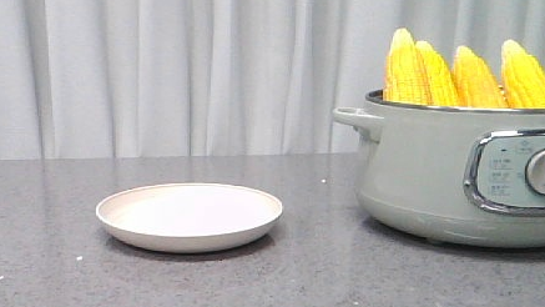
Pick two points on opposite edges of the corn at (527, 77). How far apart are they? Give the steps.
Physical span: about 4.4 cm
Opposite edges: (505, 90), (542, 69)
Span in the image = sqrt((542 - 505)^2 + (90 - 69)^2) = 43 px
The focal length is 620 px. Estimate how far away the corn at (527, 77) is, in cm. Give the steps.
Distance from the camera = focal length * physical span / span in the image = 620 * 4.4 / 43 = 63.4 cm
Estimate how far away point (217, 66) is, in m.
1.005
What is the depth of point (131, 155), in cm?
105.5
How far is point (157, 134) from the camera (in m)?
1.043
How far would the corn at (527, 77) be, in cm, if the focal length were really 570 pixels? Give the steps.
Distance from the camera = focal length * physical span / span in the image = 570 * 4.4 / 43 = 58.3 cm
